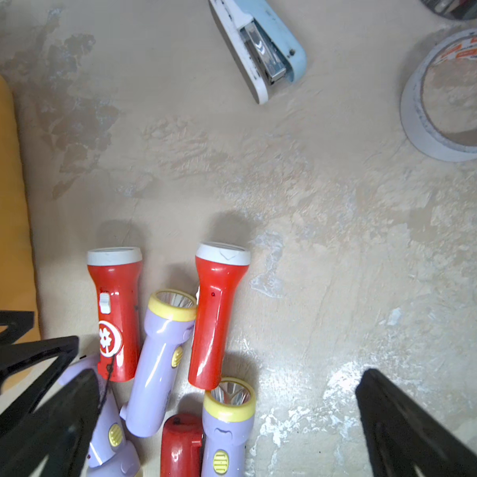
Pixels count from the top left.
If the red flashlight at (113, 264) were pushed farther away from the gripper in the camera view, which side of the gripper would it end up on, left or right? left
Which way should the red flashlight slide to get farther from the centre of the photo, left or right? left
